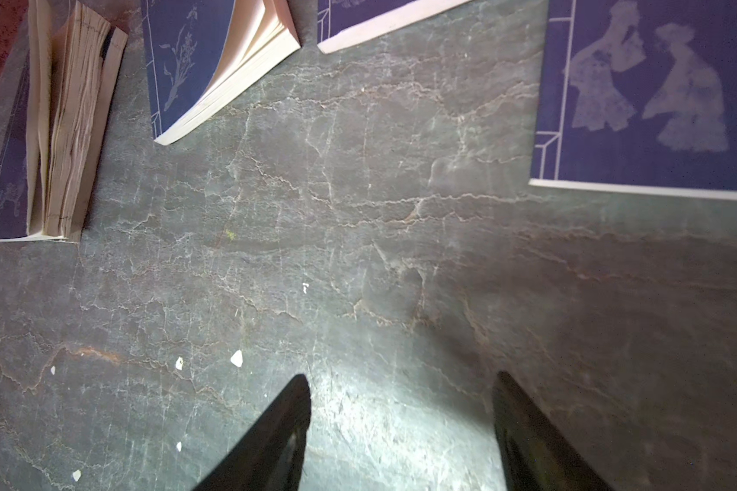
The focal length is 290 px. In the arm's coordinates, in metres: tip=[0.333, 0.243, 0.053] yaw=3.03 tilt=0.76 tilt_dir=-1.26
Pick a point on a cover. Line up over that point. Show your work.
Cover: at (186, 1)
Where the gripper would land: (433, 368)
Offset right in the image ≈ -0.181 m
Offset up in the image ≈ 0.234 m
Image right, in the arm's axes = (cos(yaw), sin(yaw)) = (cos(3.03), sin(3.03)) = (-0.994, 0.111)
Image up, in the arm's axes = (-sin(yaw), cos(yaw)) = (-0.111, -0.994)
Move = offset right × image right + offset up × image up = -0.181 × (-0.994, 0.111) + 0.234 × (-0.111, -0.994) = (0.154, -0.253) m
Target = tip + move = (0.333, 0.243) + (0.154, -0.253) = (0.487, -0.010) m
Distance to move = √(0.154² + (-0.253)²) = 0.296 m
Already lined up (within 0.02 m)? 0.296 ≥ 0.02, so no
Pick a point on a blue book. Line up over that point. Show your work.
Blue book: at (679, 83)
Where the gripper would land: (433, 368)
Offset right in the image ≈ 0.100 m
Offset up in the image ≈ 0.103 m
Image right, in the arm's axes = (cos(yaw), sin(yaw)) = (cos(3.03), sin(3.03)) = (-0.994, 0.111)
Image up, in the arm's axes = (-sin(yaw), cos(yaw)) = (-0.111, -0.994)
Move = offset right × image right + offset up × image up = 0.100 × (-0.994, 0.111) + 0.103 × (-0.111, -0.994) = (-0.111, -0.091) m
Target = tip + move = (0.333, 0.243) + (-0.111, -0.091) = (0.222, 0.152) m
Distance to move = √((-0.111)² + (-0.091)²) = 0.144 m
Already lined up (within 0.02 m)? 0.144 ≥ 0.02, so no
